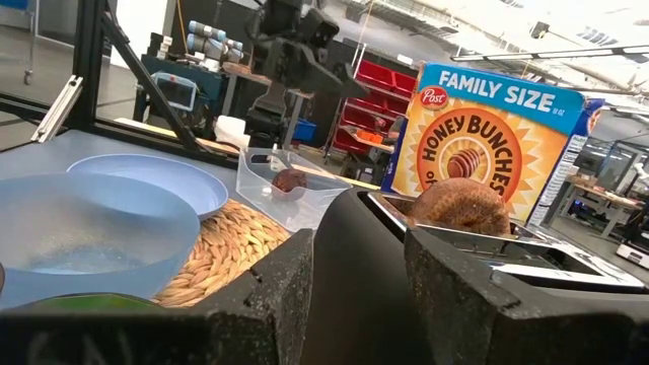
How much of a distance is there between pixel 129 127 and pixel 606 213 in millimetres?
5182

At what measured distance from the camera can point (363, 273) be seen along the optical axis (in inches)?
6.54

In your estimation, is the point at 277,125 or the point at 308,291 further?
the point at 277,125

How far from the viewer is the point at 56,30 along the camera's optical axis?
3.837 metres

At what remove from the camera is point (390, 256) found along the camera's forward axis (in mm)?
157

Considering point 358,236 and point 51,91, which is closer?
point 358,236

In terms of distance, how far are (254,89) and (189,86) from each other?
1.612 feet

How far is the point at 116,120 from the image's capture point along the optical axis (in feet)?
2.396

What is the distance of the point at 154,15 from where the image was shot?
365.1 cm

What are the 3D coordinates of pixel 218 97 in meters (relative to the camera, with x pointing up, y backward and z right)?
(0.696, -2.624, -0.867)

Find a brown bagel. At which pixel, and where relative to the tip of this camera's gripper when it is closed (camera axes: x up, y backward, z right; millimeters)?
(461, 207), offset (2, -120, 85)

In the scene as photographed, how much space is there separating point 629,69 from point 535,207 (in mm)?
5375

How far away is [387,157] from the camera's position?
3184 millimetres

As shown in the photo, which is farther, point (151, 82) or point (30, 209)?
point (151, 82)

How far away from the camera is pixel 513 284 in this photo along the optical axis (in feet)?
0.217

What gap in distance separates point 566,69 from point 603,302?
5.353 meters

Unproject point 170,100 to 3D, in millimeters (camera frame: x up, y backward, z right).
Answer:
(630, -2456, -1173)

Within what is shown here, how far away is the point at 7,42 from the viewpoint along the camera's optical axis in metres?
3.784
